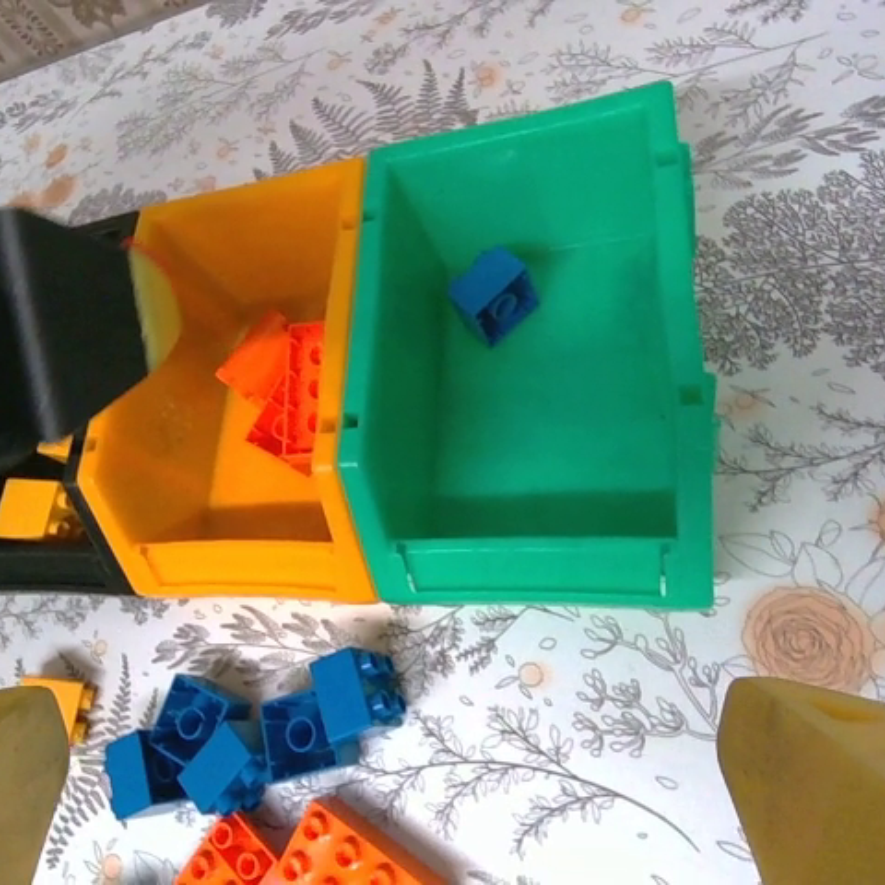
Hooking the orange bin at pixel (203,515) and towing it leftward across the picture would take it which way, toward the centre or away from the centre?
=> away from the centre
If the gripper were directly over the red-orange lego at pixel (233,856) but should be over the stray blue brick at pixel (495,294), which way should it shift to correct the error, right or left?
=> right
If a plan requires the red-orange lego at pixel (233,856) to be left of the gripper in the camera view, is that requirement met?
=> yes
Would you need to subtract from the orange bin at pixel (203,515)'s x-coordinate to reach the centre's x?
=> no
Measuring distance in pixels from the image's bottom edge, which of the stray blue brick at pixel (495,294) or the red-orange lego at pixel (233,856) is farther?
=> the stray blue brick
